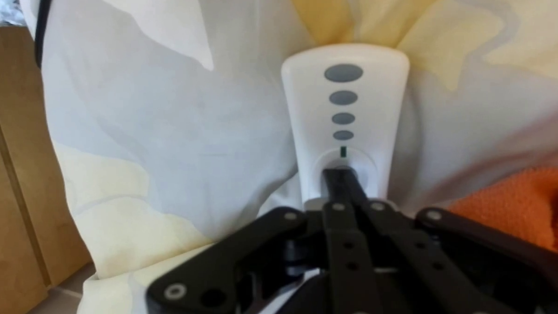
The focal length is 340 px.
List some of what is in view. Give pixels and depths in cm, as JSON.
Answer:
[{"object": "white remote", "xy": [375, 104], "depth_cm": 15.1}]

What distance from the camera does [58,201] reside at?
1.14 m

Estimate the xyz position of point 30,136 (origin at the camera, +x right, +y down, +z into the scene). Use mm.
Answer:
(-751, -63, 1022)

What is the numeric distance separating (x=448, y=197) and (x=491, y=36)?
0.08 m

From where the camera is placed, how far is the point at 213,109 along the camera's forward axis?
0.20m

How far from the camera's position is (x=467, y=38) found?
0.15m

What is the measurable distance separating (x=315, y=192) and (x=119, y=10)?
0.477ft

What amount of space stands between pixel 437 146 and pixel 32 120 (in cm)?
119.3

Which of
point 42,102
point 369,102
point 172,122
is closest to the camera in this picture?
point 369,102

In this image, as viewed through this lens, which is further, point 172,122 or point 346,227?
point 172,122

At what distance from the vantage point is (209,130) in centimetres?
20.5

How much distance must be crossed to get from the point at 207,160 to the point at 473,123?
5.76 inches

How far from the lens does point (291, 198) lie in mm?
206

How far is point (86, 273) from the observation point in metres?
1.32

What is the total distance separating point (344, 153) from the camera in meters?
0.17

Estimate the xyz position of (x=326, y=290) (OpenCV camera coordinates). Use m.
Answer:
(0.012, 0.033, 0.084)

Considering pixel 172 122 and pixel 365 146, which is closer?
pixel 365 146

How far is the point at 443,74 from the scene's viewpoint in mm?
154
